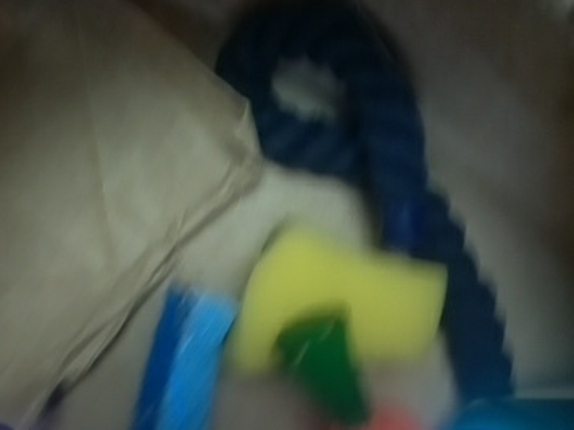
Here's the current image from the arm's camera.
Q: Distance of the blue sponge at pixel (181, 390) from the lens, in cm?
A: 14.0cm from the camera.
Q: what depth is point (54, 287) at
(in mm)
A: Maybe 163mm.
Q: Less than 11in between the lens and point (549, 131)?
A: yes
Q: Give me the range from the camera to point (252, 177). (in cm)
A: Somewhere near 17.0cm.
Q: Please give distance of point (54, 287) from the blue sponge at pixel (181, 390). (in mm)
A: About 57mm apart.
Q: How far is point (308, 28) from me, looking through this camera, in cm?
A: Around 15.2cm.
